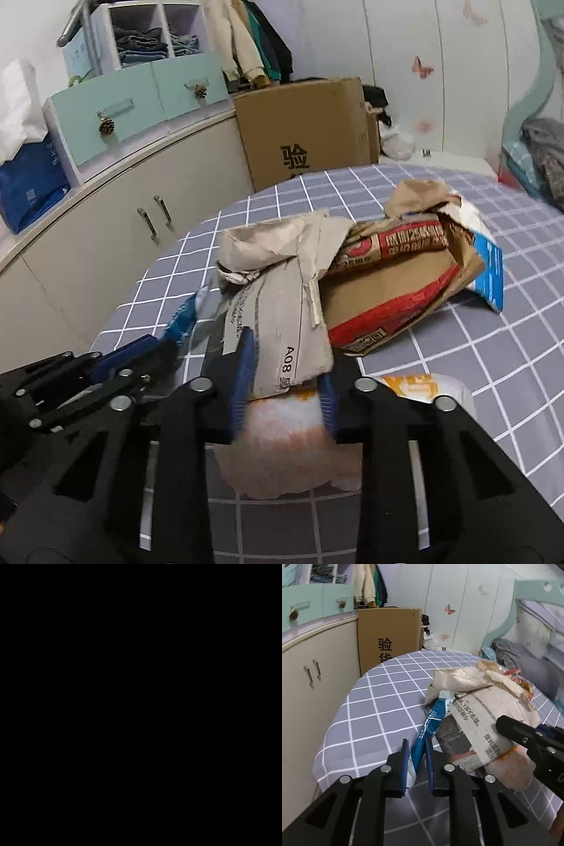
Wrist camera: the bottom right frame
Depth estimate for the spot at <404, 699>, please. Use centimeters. The camera is 18.7 cm from the spot at <404, 699>.
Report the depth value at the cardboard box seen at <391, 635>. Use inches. Depth: 31.6 in.
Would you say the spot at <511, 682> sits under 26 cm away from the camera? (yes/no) yes
